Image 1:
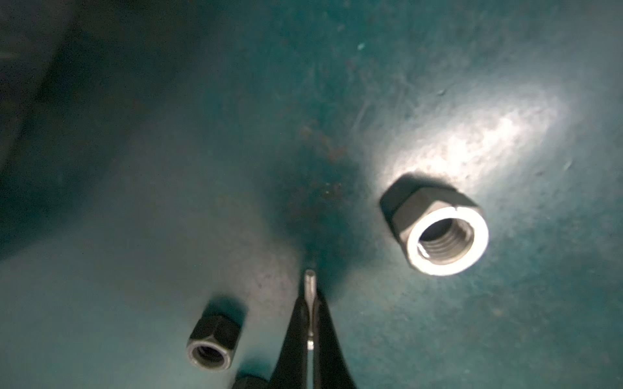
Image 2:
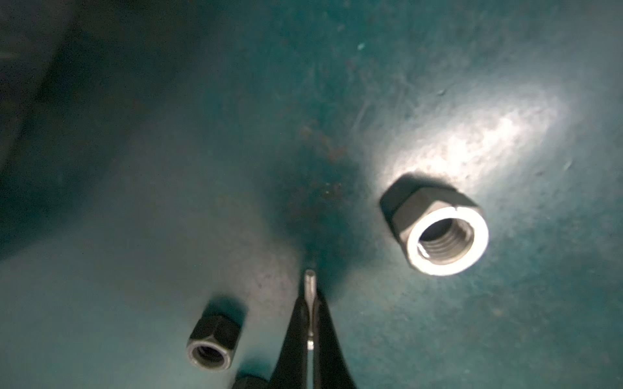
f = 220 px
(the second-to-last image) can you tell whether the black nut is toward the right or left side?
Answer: left
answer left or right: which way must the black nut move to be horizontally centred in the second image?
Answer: right
